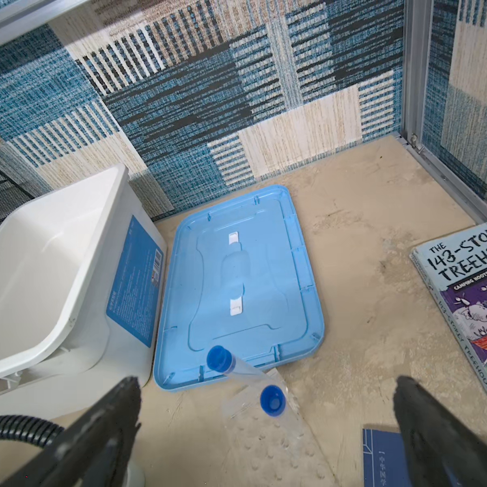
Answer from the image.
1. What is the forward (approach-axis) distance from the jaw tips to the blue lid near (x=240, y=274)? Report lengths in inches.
12.6 inches
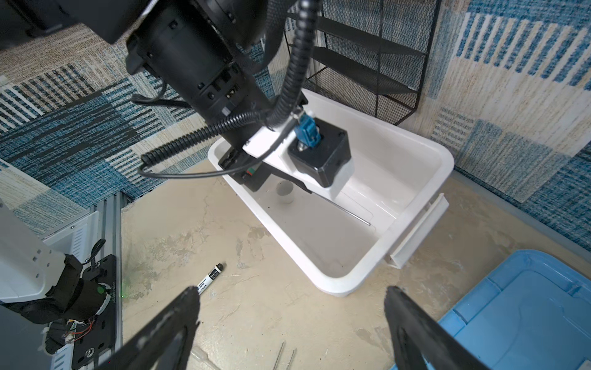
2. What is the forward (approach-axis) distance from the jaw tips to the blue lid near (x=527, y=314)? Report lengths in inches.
4.5 inches
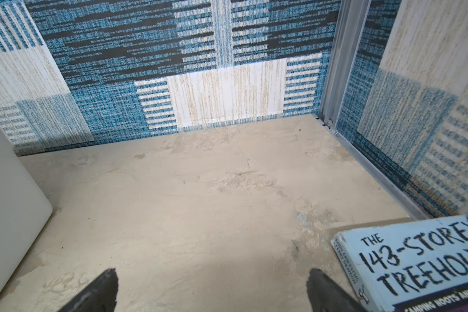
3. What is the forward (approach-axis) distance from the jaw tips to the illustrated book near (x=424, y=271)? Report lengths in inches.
1.9 inches
